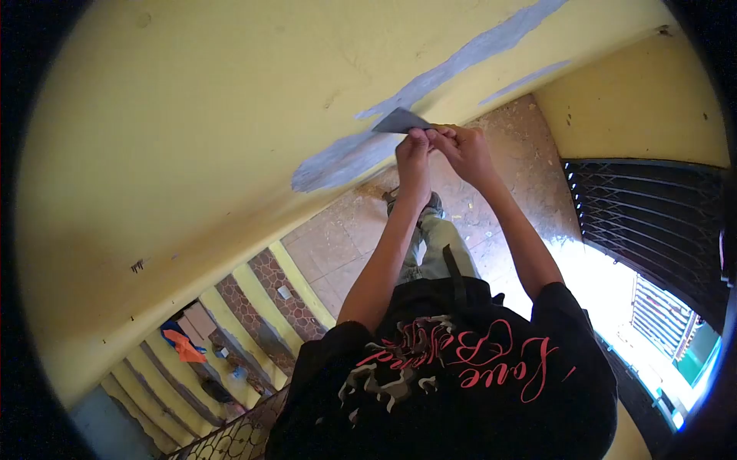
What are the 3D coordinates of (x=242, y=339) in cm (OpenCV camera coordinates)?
(-116.8, 98.3, 161.8)

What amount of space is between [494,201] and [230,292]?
78.33 inches

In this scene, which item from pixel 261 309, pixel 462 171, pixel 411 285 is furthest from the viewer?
pixel 261 309

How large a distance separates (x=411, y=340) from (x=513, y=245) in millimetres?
226

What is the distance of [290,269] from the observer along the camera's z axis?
196.9 centimetres

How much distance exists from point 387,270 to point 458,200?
1.570 metres

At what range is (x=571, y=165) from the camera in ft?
5.265

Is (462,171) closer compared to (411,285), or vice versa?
(462,171)

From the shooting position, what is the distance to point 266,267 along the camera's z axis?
70.44 inches

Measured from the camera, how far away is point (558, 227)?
174.0 cm

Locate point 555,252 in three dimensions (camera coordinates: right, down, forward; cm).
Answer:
(170.2, 25.5, 176.7)

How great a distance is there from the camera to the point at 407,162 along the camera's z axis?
0.333 metres

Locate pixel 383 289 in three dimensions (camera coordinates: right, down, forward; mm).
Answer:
(10, 101, 363)

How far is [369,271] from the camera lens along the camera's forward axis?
0.363 metres

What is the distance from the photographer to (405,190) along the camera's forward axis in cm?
34.0

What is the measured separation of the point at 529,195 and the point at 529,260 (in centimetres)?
180.5

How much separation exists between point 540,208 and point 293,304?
232.2 centimetres

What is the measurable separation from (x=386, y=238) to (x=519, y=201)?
6.183ft

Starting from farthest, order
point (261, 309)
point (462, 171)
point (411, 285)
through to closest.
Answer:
point (261, 309) → point (411, 285) → point (462, 171)

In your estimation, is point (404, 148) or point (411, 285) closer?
point (404, 148)

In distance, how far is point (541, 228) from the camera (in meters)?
1.765

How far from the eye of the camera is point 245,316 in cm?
165.1
